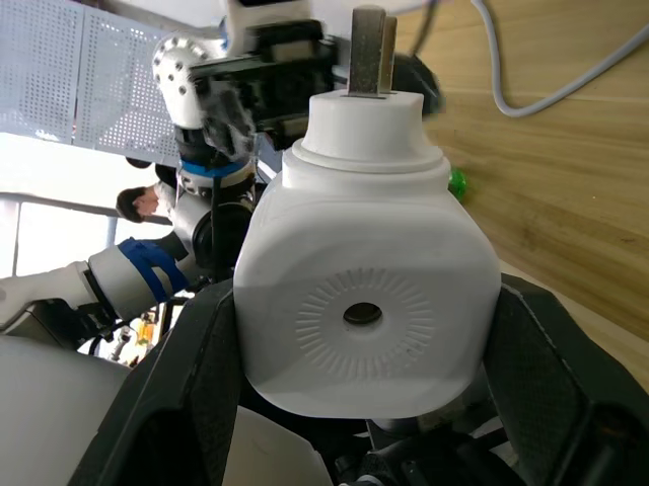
(1) Report the depth value at the point at (580, 107).
Solution: It's 31.9 centimetres away.
(2) Report the depth value at the point at (332, 60).
Solution: It's 19.4 centimetres away.
(3) Report the depth value at the point at (595, 149).
Solution: It's 30.4 centimetres away.
(4) Report the depth value at the point at (22, 111).
Solution: It's 115.4 centimetres away.
(5) Report the depth value at the point at (260, 303).
Solution: It's 8.2 centimetres away.
(6) Report the depth value at the point at (211, 347).
Solution: It's 7.0 centimetres away.
(7) Please give distance of the point at (260, 303) from the point at (211, 347).
Solution: Straight line: 1.5 centimetres.
(8) Give the 3D distance separating the point at (22, 111) and the point at (580, 107).
Solution: My estimate is 140.9 centimetres.
